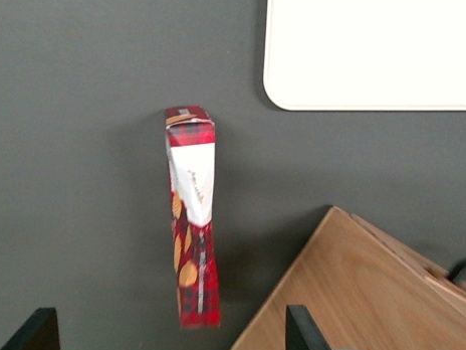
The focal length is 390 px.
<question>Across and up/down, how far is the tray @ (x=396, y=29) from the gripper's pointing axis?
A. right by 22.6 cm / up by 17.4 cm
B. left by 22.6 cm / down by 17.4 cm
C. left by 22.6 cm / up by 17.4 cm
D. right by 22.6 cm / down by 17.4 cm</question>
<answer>A</answer>
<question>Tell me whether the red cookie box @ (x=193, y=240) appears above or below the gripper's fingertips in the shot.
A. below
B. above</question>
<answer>B</answer>
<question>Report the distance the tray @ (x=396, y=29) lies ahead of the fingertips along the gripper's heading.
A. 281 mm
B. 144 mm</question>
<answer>A</answer>
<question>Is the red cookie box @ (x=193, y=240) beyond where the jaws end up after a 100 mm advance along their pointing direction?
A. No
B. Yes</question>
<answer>B</answer>
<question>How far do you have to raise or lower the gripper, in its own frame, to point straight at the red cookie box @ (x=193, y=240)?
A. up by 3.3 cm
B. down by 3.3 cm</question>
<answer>B</answer>
